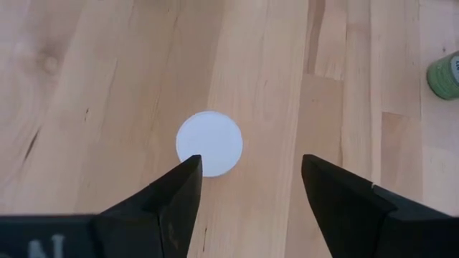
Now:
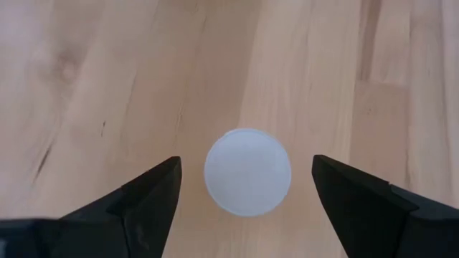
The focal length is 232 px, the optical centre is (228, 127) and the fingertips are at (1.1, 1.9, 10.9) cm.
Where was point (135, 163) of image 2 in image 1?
[116, 146]
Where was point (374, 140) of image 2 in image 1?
[316, 124]
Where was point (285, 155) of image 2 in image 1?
[238, 132]
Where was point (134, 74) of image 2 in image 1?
[113, 67]
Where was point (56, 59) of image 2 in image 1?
[38, 53]
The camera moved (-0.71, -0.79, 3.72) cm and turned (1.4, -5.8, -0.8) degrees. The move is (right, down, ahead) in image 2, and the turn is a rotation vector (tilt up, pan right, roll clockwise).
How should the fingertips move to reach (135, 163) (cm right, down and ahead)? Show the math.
Same point in image 1: (116, 146)
Lens distortion: small
Without the rotation = (116, 146) rotated by (-1.4, 5.8, 0.8) degrees = (143, 149)
Parallax in y = 149 - 163 = -14 px
Pixels from centre = 149 - 127 = 22 px
Depth = (focal length * move down - pixels from centre * move ahead) / parallax = (232 * (-0.79) - 22 * 3.72) / (-14) = (-183.28 - 81.84) / (-14) = -265.12 / (-14) = 18.9 cm
Right of the camera = (x - centre x) * depth / focal length = (135 - 228) * 18.9 / 232 = -7.6 cm
Down from the camera = (y - centre y) * depth / focal length = (163 - 127) * 18.9 / 232 = 2.9 cm
From the fingertips = (right, down, depth) - fingertips = (-7.6, 2.9, 18.9) - (1.1, 1.9, 10.9) = (-8.7, 1.0, 8.0) cm
Between the fingers? no
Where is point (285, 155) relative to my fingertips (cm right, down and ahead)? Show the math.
Same point in image 1: (238, 132)
Lens distortion: small
Without the rotation = (238, 132) rotated by (-1.4, 5.8, 0.8) degrees = (262, 138)
Parallax in x = 262 - 285 = -23 px
Pixels from centre = 262 - 228 = 34 px
Depth = (focal length * move right - pixels from centre * move ahead) / parallax = (232 * (-0.71) - 34 * 3.72) / (-23) = (-164.72 - 126.48) / (-23) = -291.2 / (-23) = 12.7 cm
Right of the camera = (x - centre x) * depth / focal length = (285 - 228) * 12.7 / 232 = 3.1 cm
Down from the camera = (y - centre y) * depth / focal length = (155 - 127) * 12.7 / 232 = 1.5 cm
From the fingertips = (right, down, depth) - fingertips = (3.1, 1.5, 12.7) - (1.1, 1.9, 10.9) = (2.0, -0.4, 1.8) cm
Between the fingers? no
